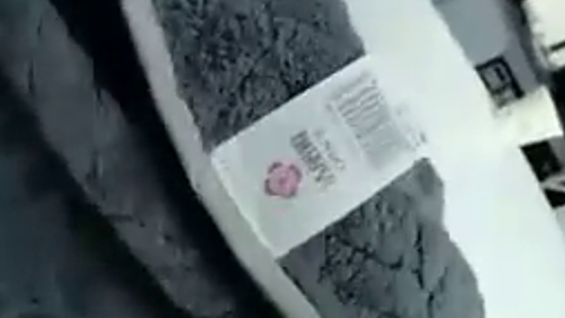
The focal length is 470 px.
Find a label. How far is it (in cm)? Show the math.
Pixel: (343, 138)
Edges: (287, 104), (355, 208)
Size in the image = √((355 - 287)² + (208 - 104)²) = 124 px
True size ≈ 3.1 cm
Distance from the camera = focal length × true size / size in the image = 470 × 3.1 / 124 = 11.8 cm
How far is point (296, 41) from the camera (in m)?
0.12
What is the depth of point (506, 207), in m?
0.51
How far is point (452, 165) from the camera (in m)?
0.38
